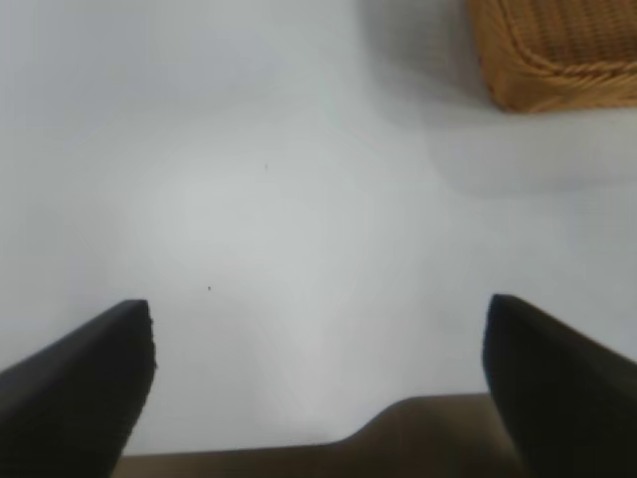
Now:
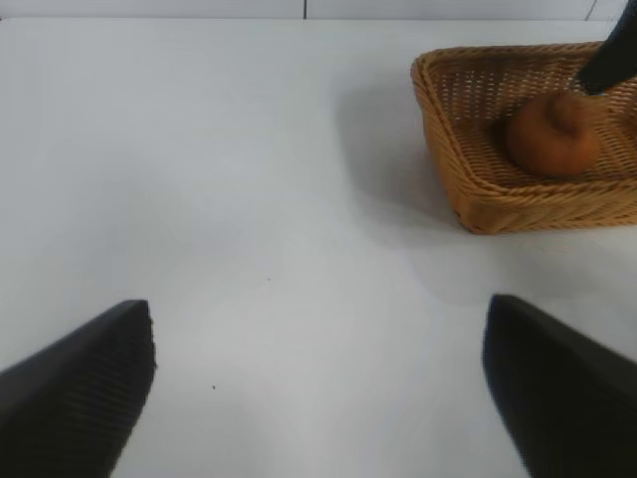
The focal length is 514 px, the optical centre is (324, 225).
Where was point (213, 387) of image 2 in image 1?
[208, 288]
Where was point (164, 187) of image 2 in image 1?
[141, 45]
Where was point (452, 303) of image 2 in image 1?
[474, 196]
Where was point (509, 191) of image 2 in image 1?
[563, 70]
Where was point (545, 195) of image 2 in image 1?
[607, 76]
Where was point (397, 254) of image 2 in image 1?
[415, 136]
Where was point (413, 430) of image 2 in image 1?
[422, 334]
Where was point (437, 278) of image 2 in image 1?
[459, 166]
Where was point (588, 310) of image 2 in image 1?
[625, 206]
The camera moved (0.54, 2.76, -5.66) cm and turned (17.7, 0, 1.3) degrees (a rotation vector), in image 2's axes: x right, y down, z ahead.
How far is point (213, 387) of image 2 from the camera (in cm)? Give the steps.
Same point in image 1: (208, 288)
Lens distortion: small
With the camera's turn undone = (208, 288) rotated by (-17.7, 0, -1.3) degrees = (201, 464)
Shift in y = 464 - 387 = 77 px
Pixels from centre = 464 - 225 = 239 px
Depth = (focal length * move down - pixels from centre * move ahead) / shift = (514 * 2.76 - 239 * (-5.66)) / 77 = (1418.64 - (-1352.74)) / 77 = 2771.38 / 77 = 36.0 cm
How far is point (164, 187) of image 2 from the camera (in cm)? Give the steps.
Same point in image 1: (141, 45)
Lens distortion: small
With the camera's turn undone = (141, 45) rotated by (-17.7, 0, -1.3) degrees = (149, 215)
Shift in y = 215 - 187 = 28 px
Pixels from centre = 215 - 225 = -10 px
Depth = (focal length * move down - pixels from centre * move ahead) / shift = (514 * 2.76 - (-10) * (-5.66)) / 28 = (1418.64 - 56.6) / 28 = 1362.04 / 28 = 48.6 cm
